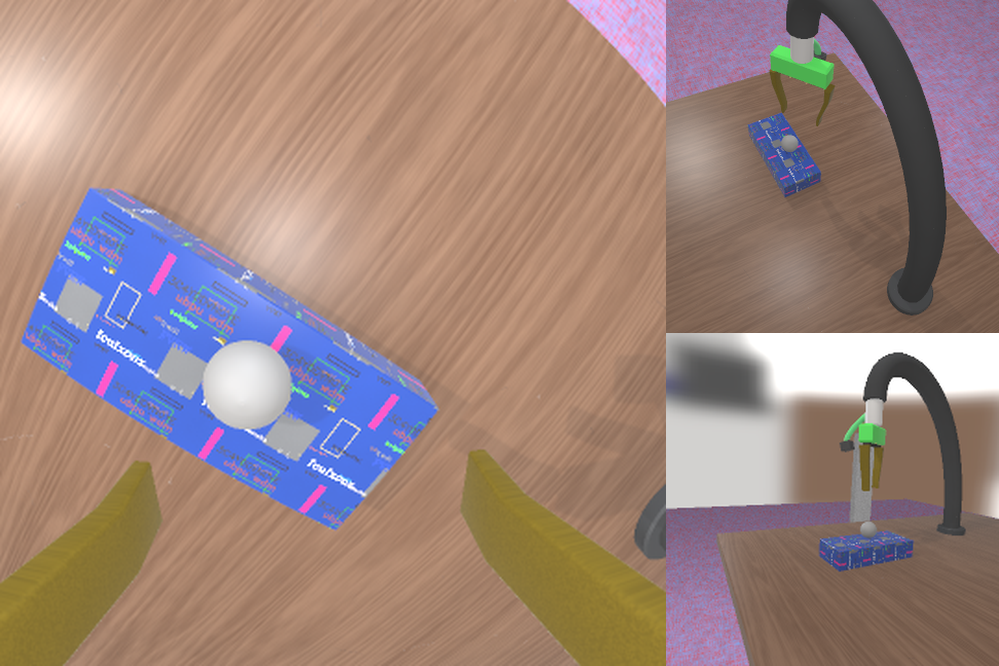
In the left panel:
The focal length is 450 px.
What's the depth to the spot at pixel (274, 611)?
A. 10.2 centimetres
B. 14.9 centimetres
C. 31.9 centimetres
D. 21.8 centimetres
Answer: C
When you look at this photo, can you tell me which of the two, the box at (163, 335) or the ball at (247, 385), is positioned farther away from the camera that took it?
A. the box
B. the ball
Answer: A
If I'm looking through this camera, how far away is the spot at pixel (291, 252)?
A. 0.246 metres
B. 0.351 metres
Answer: A
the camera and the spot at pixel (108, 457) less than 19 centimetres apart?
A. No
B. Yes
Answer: A
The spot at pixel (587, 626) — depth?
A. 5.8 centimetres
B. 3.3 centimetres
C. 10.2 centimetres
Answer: A
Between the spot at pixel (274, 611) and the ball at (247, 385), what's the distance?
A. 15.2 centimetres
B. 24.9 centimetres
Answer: B
